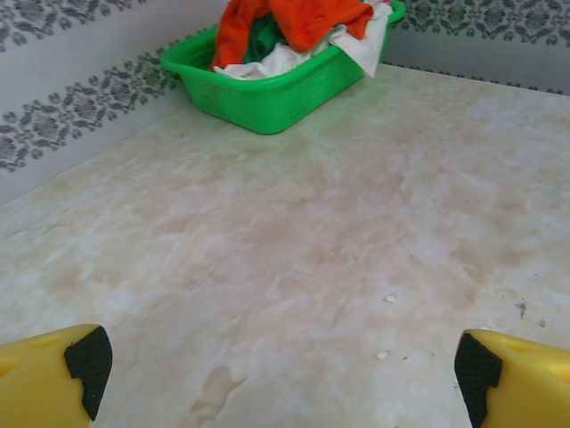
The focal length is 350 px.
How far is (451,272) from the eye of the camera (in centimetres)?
30.9

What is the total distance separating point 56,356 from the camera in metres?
0.074

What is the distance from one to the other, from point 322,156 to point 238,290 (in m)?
0.222

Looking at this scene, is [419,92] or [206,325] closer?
[206,325]

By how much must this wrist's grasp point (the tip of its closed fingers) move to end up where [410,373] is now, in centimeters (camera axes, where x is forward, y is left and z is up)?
(16.0, -9.5, -7.9)

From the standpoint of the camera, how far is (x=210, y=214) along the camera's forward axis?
16.11 inches

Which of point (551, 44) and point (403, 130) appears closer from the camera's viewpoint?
point (403, 130)

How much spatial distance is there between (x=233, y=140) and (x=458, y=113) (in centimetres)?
32.5

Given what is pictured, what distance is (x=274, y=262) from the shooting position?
344 mm

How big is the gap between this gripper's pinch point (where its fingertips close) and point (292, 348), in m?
0.198

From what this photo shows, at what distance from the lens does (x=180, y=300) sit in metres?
0.327

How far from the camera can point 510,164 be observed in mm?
401

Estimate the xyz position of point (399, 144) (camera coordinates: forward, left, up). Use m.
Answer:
(0.458, -0.158, 0.094)

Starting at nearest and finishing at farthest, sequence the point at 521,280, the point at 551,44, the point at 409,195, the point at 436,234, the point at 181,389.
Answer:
the point at 181,389 < the point at 521,280 < the point at 436,234 < the point at 409,195 < the point at 551,44

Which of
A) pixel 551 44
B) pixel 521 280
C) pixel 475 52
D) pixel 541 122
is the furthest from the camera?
pixel 475 52

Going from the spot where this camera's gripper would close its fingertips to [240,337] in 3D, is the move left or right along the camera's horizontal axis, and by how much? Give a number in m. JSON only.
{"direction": "left", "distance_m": 0.033}

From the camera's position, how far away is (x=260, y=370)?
10.62 inches

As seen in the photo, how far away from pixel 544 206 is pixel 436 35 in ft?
1.391

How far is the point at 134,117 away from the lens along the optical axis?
22.52 inches

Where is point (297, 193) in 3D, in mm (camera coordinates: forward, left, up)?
(414, -22, 27)

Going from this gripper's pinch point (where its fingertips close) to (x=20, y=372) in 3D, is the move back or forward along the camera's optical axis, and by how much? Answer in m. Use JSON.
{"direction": "back", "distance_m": 0.027}

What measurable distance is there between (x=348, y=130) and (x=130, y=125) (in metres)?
0.352

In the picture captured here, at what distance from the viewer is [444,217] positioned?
357 millimetres

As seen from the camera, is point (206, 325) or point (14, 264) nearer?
point (206, 325)

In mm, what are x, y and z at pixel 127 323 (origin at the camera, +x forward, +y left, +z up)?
(317, 138, -96)

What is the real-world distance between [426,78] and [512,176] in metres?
0.273

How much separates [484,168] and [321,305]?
10.26 inches
